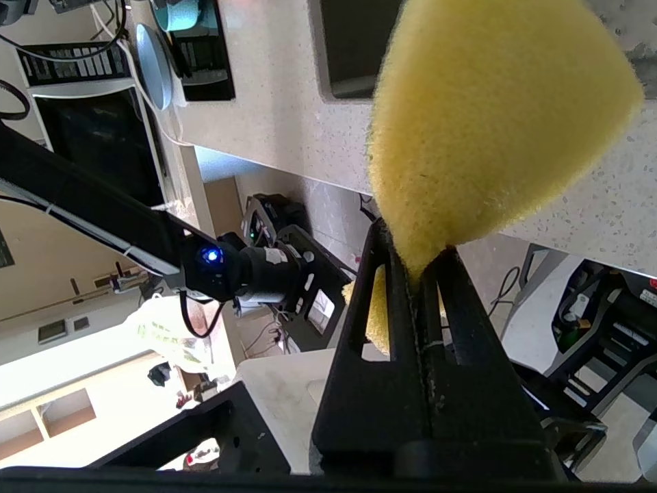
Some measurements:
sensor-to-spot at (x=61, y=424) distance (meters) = 4.90
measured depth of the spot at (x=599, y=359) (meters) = 0.92
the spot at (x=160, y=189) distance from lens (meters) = 1.50
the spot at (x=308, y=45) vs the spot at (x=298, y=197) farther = spot at (x=298, y=197)
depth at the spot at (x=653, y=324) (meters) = 0.87
